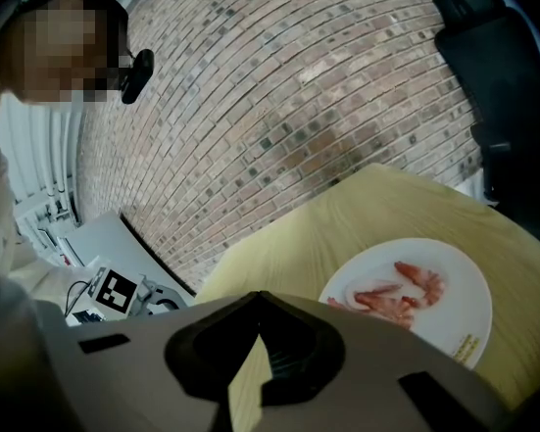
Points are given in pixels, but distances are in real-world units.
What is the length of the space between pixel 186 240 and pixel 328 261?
100.0cm

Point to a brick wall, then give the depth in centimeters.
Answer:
(267, 90), 46.7 centimeters

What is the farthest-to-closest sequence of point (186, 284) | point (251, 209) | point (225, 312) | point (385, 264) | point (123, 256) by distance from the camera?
point (186, 284), point (123, 256), point (251, 209), point (385, 264), point (225, 312)

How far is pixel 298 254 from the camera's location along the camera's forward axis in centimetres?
26.3

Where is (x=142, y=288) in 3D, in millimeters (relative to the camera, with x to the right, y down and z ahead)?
(-203, 117, 173)

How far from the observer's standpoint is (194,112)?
540mm

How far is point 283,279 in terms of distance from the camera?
228 mm

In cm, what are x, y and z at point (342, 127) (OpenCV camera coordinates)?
(27.9, -33.3, 48.5)

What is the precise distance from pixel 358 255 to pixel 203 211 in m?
0.80

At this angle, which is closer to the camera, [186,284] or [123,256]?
[123,256]

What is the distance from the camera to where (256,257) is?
36.3 centimetres

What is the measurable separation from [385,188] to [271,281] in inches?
10.71

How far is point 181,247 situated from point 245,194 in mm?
710

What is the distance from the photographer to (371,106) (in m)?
0.42

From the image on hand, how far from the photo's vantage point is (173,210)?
831 mm

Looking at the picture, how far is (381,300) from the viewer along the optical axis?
0.10 m

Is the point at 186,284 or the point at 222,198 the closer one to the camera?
the point at 222,198

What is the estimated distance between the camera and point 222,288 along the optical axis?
32.6 centimetres

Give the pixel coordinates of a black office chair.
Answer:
(502, 80)
